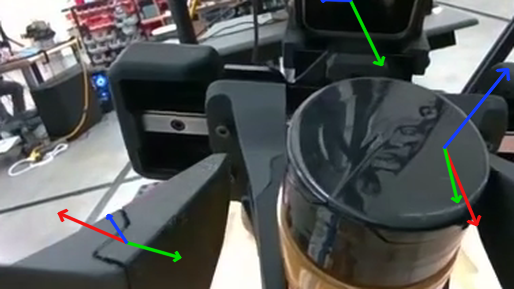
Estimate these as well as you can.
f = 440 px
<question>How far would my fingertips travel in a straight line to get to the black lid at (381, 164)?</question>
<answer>22 millimeters</answer>
